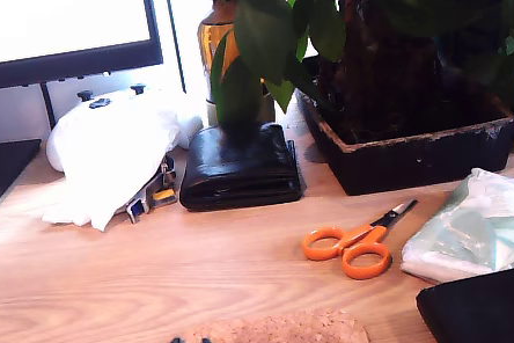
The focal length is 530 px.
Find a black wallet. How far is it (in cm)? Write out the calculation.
Location: (240, 166)
Opposite edges: (185, 172), (296, 160)
Size in the image = sqrt((296 - 185)^2 + (172 - 160)^2) = 112 px
Physical size: about 8.9 cm
Distance from the camera = focal length * physical size / size in the image = 530 * 8.9 / 112 = 42.1 cm
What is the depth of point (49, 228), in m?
0.442
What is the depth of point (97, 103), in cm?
48.5
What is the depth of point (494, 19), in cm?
42.7
